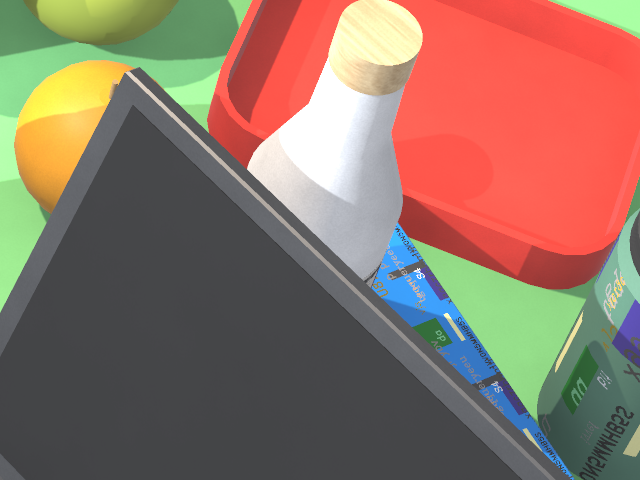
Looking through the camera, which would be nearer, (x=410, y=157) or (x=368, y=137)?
(x=368, y=137)

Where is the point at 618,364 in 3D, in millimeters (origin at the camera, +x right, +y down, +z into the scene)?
(117, 49, 1090)

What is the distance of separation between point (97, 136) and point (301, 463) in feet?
0.456

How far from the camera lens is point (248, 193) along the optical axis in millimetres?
970

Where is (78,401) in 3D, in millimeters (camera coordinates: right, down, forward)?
(-91, 61, 1048)

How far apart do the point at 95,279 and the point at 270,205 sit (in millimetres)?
91

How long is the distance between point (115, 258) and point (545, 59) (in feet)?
1.096

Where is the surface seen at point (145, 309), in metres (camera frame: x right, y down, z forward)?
(-0.064, 0.025, 1.014)

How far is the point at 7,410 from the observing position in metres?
1.073

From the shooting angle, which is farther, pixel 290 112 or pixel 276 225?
pixel 290 112

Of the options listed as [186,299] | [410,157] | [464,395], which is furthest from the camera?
[410,157]

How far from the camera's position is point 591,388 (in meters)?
1.111

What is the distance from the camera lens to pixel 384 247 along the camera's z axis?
1.043 meters

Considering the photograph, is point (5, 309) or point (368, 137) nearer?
point (368, 137)

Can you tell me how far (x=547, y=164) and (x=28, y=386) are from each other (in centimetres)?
29.7

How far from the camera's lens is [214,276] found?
98.9cm

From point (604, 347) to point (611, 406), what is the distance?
2.9 cm

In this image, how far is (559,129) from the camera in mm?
1261

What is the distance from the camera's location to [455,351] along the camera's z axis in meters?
1.129

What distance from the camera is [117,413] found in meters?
1.037

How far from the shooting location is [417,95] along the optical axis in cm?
125.5

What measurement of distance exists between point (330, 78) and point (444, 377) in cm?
11.7

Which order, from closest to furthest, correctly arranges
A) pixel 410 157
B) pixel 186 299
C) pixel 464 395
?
pixel 464 395
pixel 186 299
pixel 410 157
